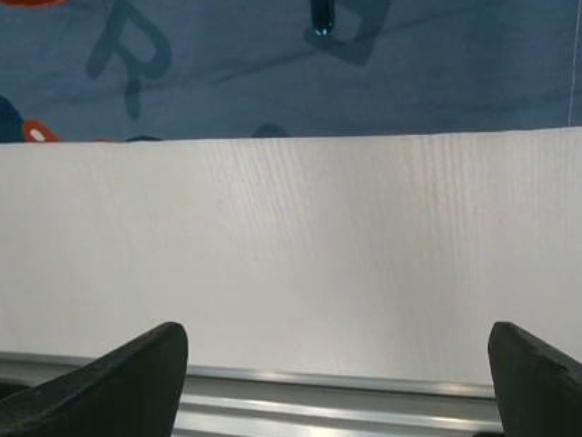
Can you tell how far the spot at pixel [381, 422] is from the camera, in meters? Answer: 0.386
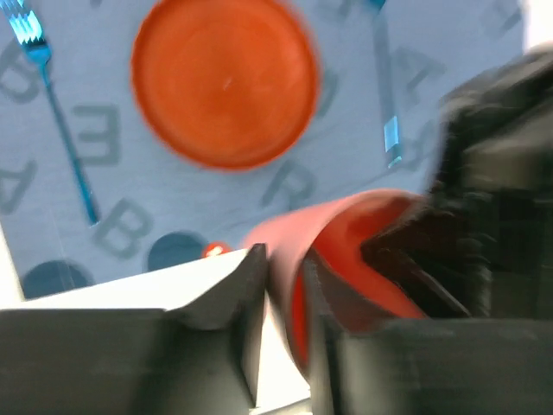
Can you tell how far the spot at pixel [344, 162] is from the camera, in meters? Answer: 0.358
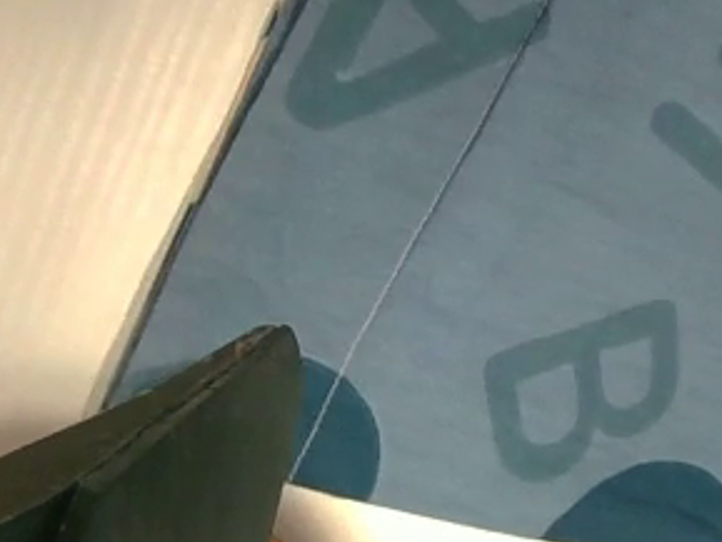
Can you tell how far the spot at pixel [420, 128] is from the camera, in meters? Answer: 0.222
